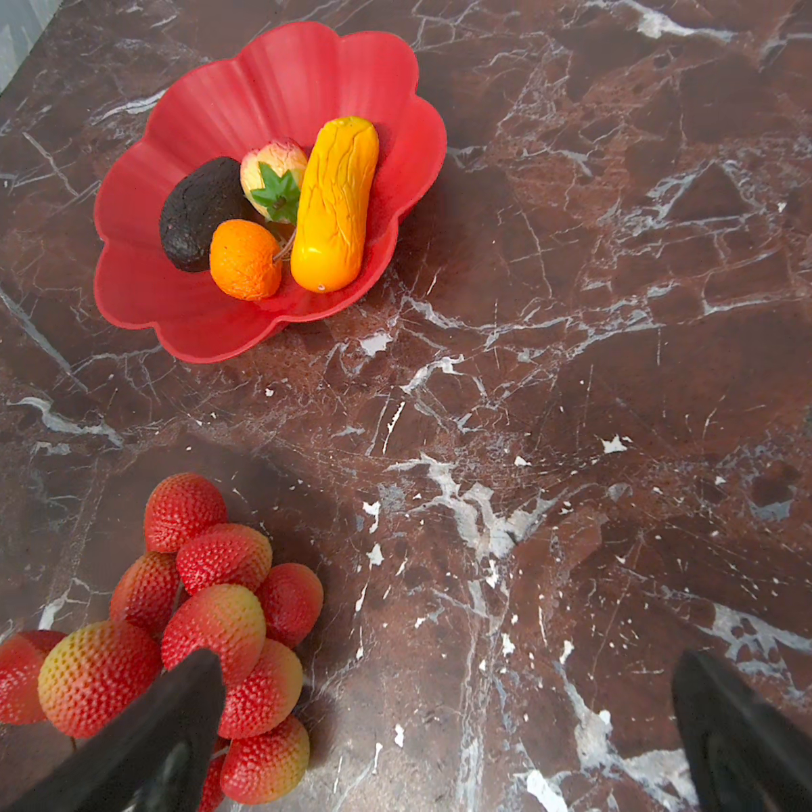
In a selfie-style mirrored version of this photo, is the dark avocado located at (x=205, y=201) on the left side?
No.
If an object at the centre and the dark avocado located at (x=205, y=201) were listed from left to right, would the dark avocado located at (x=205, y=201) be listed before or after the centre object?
Before.
